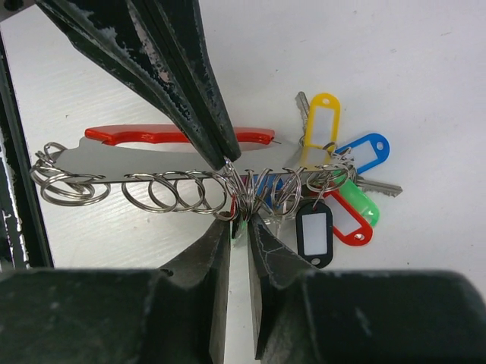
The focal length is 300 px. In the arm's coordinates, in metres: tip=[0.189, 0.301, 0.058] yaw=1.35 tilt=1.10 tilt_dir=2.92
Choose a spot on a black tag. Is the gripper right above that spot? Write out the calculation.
Black tag: pixel (313, 219)
Where the gripper would land: (239, 216)
Offset right in the picture ≈ 0.046 m
Offset up in the picture ≈ 0.001 m
Picture right, in the arm's axes = (cos(yaw), sin(yaw)) = (cos(1.35), sin(1.35)) = (0.219, 0.976)
Picture up, in the arm's axes = (-sin(yaw), cos(yaw)) = (-0.976, 0.219)
Move = offset right × picture right + offset up × picture up = 0.046 × (0.219, 0.976) + 0.001 × (-0.976, 0.219) = (0.009, 0.045) m
Goal = tip + move = (0.189, 0.301) + (0.009, 0.045) = (0.198, 0.346) m
Distance to move = √(0.009² + 0.045²) = 0.046 m
Lined up (within 0.02 m)? 0.046 ≥ 0.02, so no
